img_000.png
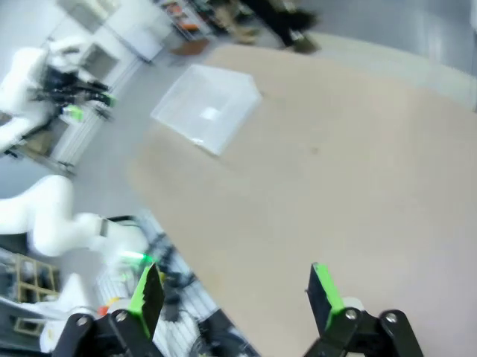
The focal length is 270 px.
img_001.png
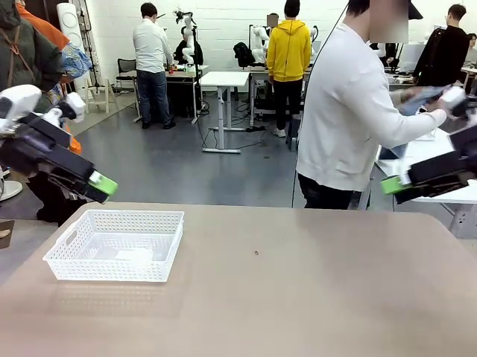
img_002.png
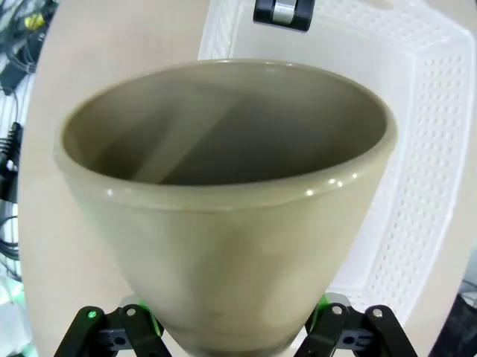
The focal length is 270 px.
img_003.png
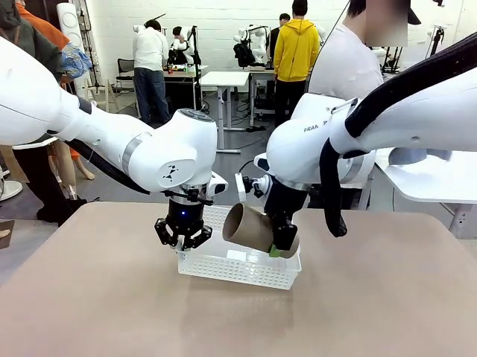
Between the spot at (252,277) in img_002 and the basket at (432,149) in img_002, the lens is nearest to the spot at (252,277) in img_002.
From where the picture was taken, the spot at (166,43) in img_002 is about 0.23 m away.
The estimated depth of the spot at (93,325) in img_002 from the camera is 0.08 m.
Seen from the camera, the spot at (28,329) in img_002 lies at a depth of 0.41 m.
